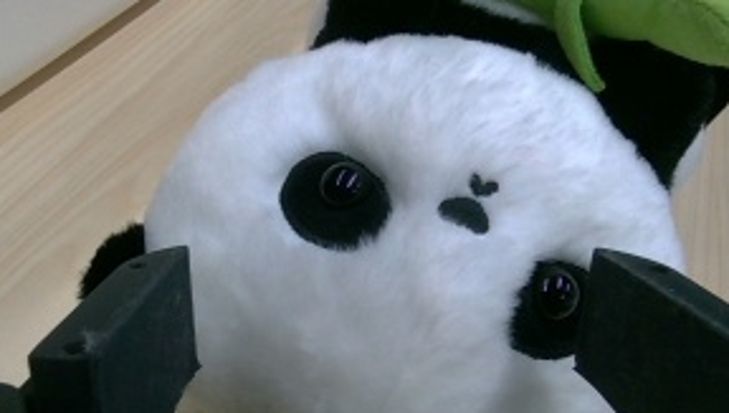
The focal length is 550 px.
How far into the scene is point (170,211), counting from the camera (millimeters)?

It's roughly 96 millimeters from the lens.

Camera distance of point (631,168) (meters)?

I'd say 0.092 meters.

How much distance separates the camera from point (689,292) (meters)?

Maybe 0.074 meters.

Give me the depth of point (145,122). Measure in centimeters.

24.9 centimeters or so.

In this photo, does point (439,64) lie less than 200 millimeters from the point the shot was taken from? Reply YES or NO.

YES

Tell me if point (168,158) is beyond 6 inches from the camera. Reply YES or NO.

YES

